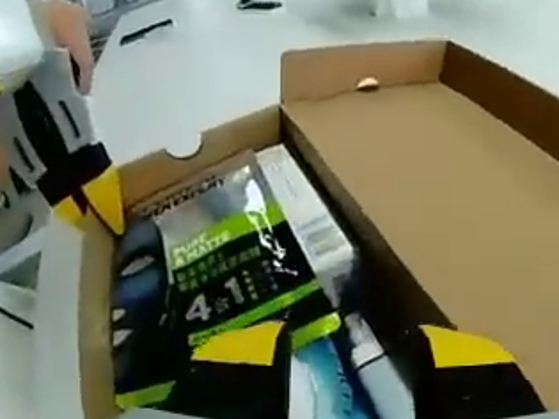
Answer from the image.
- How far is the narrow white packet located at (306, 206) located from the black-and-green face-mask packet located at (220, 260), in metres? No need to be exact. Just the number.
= 0.06
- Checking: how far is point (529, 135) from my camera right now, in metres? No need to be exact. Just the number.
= 0.22
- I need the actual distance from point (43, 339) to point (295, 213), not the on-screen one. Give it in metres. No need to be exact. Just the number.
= 0.26
